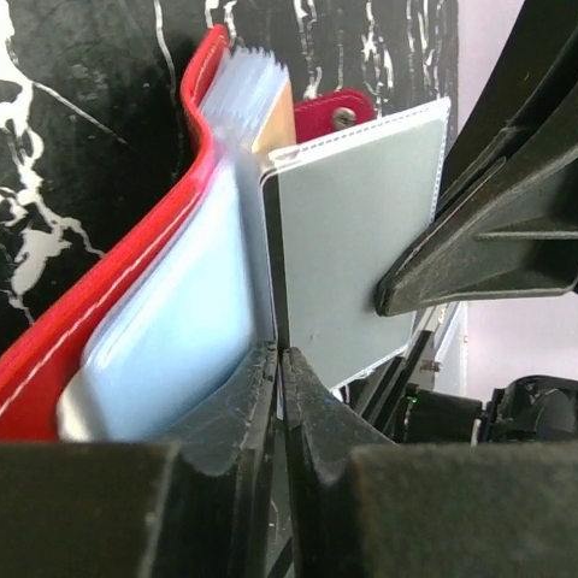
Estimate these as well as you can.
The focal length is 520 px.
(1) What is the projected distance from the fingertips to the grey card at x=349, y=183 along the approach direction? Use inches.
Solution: 0.8 inches
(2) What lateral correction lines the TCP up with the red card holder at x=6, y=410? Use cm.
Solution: Left 4.2 centimetres
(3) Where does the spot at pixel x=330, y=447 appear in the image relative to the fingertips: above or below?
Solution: Below
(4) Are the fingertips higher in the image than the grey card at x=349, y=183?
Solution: No
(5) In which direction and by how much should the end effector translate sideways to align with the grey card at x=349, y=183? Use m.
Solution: Right 0.018 metres
